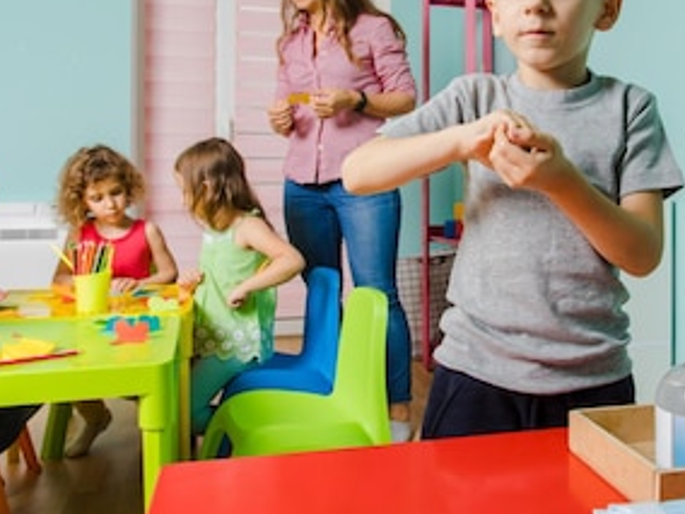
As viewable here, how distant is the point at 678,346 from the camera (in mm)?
1466

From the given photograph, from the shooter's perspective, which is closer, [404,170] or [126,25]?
[404,170]

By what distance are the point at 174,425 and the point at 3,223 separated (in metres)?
2.01

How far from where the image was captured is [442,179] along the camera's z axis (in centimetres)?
323

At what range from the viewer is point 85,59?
3.05 meters

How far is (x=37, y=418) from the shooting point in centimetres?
260

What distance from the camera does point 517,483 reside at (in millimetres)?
521

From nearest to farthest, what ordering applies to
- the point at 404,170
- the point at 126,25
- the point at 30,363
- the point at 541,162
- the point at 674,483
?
the point at 674,483, the point at 541,162, the point at 404,170, the point at 30,363, the point at 126,25

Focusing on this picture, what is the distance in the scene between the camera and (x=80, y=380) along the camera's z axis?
120cm

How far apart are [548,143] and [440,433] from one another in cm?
40

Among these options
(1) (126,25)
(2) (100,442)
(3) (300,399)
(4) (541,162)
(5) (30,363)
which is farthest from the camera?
(1) (126,25)

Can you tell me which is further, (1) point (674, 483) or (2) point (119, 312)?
(2) point (119, 312)

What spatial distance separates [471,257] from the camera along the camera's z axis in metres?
0.79

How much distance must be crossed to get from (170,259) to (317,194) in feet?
1.73

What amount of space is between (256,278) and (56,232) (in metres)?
1.47

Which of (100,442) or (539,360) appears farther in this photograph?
(100,442)

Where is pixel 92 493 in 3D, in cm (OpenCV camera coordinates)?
(-59, 57, 195)

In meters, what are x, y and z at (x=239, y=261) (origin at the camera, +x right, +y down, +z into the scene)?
(-0.24, 0.01, 1.88)

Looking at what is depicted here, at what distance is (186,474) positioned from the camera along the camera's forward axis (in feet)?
1.87

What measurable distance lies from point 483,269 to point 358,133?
120cm

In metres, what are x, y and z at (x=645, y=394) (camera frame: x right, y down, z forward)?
(0.67, 0.30, 1.54)

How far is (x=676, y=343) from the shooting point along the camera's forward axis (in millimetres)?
1475

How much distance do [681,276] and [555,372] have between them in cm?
91
